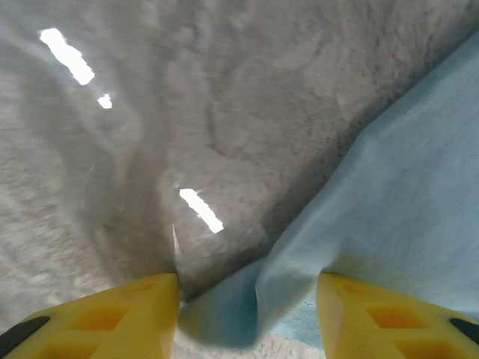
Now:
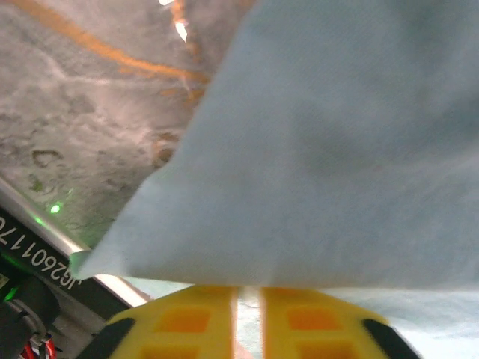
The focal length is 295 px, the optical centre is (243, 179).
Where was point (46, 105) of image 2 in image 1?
out of view
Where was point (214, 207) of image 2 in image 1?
out of view
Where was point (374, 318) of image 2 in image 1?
on the gripper
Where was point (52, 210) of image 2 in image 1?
out of view
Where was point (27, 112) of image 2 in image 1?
out of view
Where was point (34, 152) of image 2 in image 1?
out of view
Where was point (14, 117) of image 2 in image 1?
out of view
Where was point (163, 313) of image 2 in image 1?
on the gripper
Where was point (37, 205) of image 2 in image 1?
out of view
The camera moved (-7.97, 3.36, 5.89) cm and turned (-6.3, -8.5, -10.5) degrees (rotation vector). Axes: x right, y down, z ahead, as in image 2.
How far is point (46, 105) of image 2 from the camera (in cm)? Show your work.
Same point in image 1: out of view, so can't triangulate
Estimated depth: about 6.2 cm
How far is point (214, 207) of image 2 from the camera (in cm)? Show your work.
Same point in image 1: out of view, so can't triangulate
Estimated depth: about 6.8 cm
